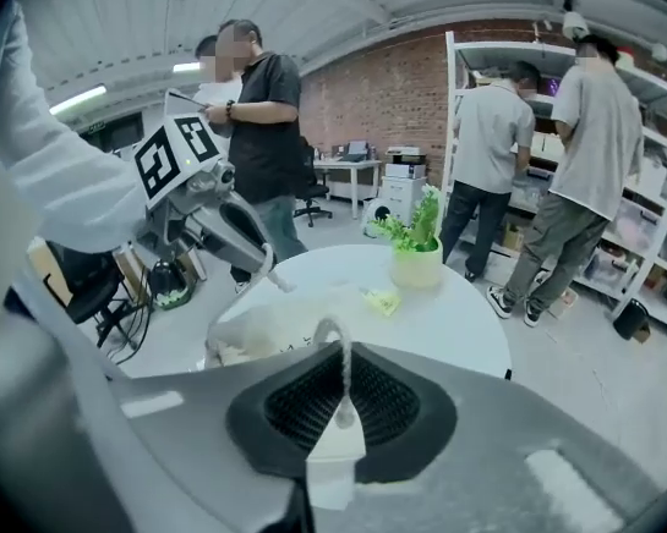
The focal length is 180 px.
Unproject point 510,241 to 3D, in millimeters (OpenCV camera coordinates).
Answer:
(1498, -180, 1180)

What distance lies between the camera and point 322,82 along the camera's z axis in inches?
90.65

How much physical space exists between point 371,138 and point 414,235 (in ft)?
8.904

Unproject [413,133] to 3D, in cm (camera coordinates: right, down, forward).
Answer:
(97.2, -163.4, 184.4)

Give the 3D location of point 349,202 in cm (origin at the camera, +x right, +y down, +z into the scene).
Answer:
(26.8, -110.7, 307.3)

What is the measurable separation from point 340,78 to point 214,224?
3415mm

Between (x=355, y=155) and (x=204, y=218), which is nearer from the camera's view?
(x=204, y=218)

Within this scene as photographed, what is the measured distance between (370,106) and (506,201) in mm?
2260

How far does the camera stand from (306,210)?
98.13 inches

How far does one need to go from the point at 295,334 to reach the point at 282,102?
2.327 ft

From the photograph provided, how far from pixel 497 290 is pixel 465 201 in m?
0.676

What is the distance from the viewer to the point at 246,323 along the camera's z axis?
0.272 metres

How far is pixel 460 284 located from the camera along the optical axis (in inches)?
12.31

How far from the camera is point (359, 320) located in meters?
0.274

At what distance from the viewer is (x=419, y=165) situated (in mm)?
1736

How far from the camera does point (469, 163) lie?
0.821 m

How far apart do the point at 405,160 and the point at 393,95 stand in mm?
938

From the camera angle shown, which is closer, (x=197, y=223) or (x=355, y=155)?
(x=197, y=223)

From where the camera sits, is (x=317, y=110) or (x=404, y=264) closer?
(x=404, y=264)

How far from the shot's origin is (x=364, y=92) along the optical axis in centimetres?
195.2

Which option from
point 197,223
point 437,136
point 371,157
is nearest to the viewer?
point 197,223

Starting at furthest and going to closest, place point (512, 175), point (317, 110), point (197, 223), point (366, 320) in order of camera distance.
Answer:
point (317, 110) → point (512, 175) → point (366, 320) → point (197, 223)

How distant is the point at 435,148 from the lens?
175.5 centimetres
